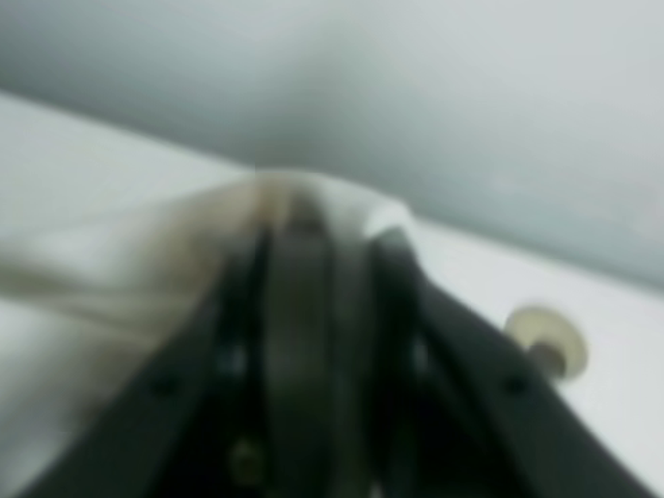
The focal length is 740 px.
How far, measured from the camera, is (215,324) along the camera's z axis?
93mm

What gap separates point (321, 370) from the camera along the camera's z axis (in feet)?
0.304

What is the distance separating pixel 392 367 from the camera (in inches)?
3.83

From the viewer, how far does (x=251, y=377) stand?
0.309 feet

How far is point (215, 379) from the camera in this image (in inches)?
3.43

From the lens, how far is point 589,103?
17.99 inches

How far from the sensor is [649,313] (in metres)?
0.508

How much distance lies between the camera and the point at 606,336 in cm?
48.7

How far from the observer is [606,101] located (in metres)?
0.456
